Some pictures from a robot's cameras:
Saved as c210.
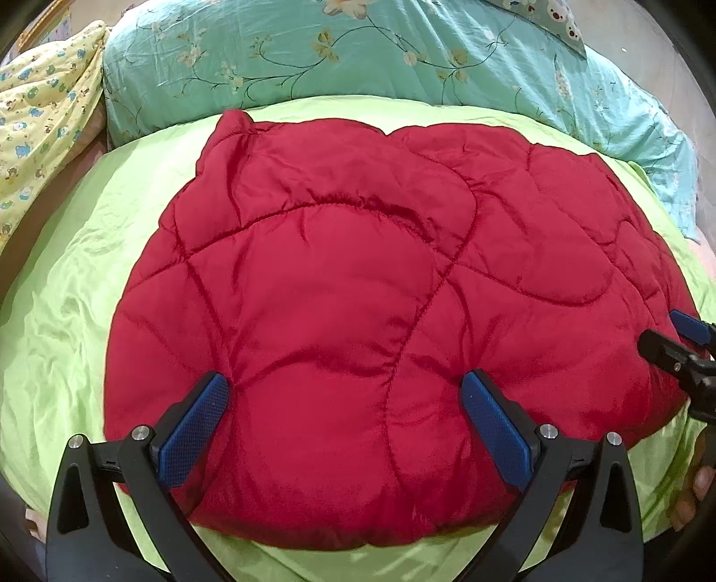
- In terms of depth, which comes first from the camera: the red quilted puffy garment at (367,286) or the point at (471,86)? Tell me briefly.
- The red quilted puffy garment at (367,286).
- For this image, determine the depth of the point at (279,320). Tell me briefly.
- 10.2cm.
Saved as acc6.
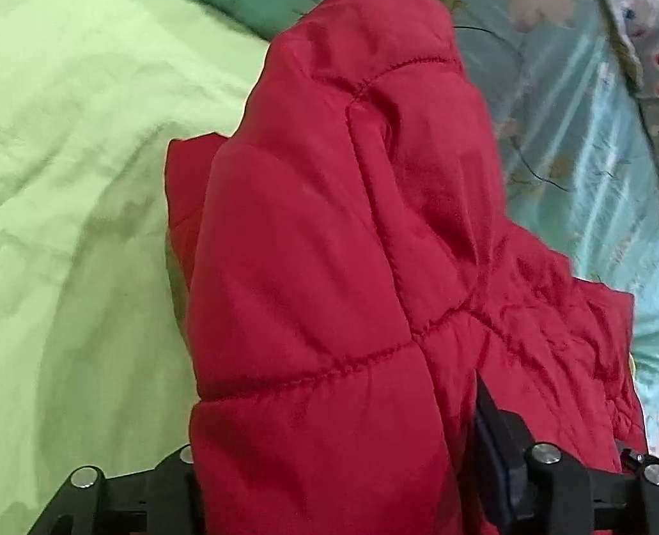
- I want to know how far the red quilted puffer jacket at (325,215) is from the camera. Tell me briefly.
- The camera is 8.9cm from the red quilted puffer jacket at (325,215).
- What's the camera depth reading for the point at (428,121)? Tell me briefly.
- Close to 11.2cm.
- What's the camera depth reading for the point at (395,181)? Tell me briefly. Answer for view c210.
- Estimated at 14.4cm.
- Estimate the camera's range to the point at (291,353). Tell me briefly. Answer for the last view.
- Roughly 7.8cm.
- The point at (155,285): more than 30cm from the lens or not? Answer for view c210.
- no
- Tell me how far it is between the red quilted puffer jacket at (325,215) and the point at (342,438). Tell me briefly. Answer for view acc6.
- Approximately 4.8cm.
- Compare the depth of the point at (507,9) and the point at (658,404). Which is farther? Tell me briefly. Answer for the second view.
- My answer is the point at (658,404).
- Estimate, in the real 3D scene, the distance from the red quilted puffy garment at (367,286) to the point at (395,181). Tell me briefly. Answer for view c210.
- 7.4cm
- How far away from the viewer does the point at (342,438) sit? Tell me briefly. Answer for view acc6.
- The point at (342,438) sits about 7.5cm away.
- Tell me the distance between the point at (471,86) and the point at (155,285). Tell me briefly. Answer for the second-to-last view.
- approx 61.6cm
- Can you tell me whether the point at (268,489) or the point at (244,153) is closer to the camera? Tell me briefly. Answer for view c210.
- The point at (268,489) is closer to the camera.
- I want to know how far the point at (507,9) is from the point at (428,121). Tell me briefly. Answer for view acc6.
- approx 28.8cm
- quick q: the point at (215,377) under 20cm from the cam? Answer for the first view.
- yes
